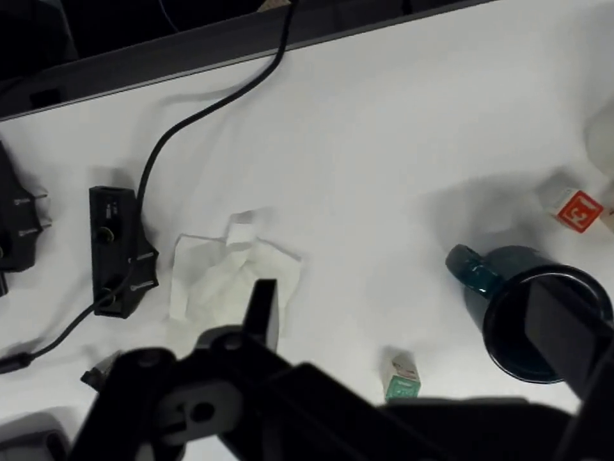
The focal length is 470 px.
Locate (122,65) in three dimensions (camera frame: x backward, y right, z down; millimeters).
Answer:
(-749, -291, -260)

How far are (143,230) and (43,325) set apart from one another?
0.179m

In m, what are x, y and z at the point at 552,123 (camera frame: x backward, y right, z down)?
(-0.431, 0.228, -0.099)

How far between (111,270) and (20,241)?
10.0 cm

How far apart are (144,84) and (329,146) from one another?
191mm

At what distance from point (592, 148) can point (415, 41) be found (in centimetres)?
19.0

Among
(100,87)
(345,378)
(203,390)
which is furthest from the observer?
(100,87)

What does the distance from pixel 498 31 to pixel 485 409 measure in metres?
0.414

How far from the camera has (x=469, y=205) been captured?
0.456 m

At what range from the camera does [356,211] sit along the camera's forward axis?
0.469 meters

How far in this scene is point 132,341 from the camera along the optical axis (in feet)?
1.723

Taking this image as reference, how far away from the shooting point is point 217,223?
1.594 ft

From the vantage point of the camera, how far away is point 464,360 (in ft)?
1.613

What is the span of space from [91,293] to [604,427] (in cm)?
52.5

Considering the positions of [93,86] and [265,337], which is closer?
[265,337]

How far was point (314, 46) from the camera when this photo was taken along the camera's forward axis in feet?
1.442

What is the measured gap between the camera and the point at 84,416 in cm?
55.4

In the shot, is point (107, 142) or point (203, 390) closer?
point (203, 390)

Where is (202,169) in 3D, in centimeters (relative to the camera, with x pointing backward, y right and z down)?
(-47.5, -10.5, -6.1)

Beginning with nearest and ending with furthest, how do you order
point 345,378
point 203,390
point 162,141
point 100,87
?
1. point 203,390
2. point 162,141
3. point 345,378
4. point 100,87

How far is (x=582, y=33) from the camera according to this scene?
413 millimetres

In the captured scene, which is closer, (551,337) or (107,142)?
(551,337)

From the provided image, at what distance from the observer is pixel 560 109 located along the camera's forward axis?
428mm
